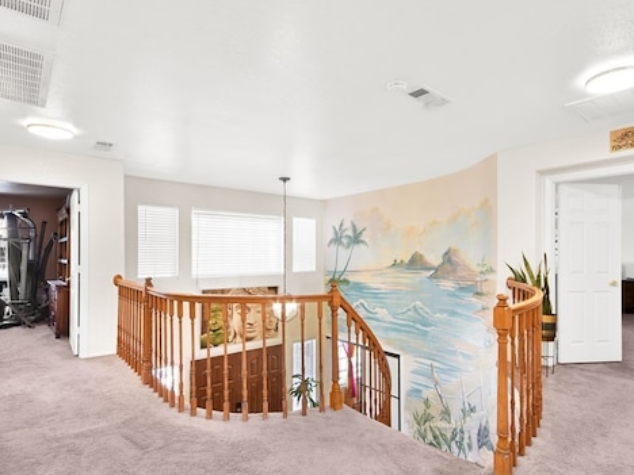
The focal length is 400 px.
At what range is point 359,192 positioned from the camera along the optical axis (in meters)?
7.57

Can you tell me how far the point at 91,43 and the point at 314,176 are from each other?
3.80 meters

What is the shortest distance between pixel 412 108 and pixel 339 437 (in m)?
2.59

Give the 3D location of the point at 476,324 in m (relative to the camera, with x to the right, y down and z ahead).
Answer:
(2.23, 1.21, 5.32)

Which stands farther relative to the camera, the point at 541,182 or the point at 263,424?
the point at 541,182

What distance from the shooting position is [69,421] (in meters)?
3.14

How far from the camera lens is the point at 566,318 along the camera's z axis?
4.07 meters

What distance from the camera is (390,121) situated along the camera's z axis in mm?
3575

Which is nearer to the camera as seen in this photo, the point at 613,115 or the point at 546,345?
the point at 613,115

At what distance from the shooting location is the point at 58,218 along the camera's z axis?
24.5 ft

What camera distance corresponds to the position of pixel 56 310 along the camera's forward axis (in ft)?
20.3

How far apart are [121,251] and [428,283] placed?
4.41 metres

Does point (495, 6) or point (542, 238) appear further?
point (542, 238)

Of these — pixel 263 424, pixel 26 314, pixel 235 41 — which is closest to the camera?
pixel 235 41

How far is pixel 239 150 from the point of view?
15.4ft

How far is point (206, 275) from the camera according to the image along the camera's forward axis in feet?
23.1

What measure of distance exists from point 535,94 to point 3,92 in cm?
391

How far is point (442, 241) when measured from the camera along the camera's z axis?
6.01 m

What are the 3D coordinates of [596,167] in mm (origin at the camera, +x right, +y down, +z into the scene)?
(2749, -692, 3690)

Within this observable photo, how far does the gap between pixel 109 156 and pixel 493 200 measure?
184 inches

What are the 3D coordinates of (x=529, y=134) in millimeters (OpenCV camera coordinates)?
(2087, -1009, 3771)

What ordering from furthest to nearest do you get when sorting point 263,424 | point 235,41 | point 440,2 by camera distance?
point 263,424, point 235,41, point 440,2

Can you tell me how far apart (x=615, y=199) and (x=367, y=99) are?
10.4 ft
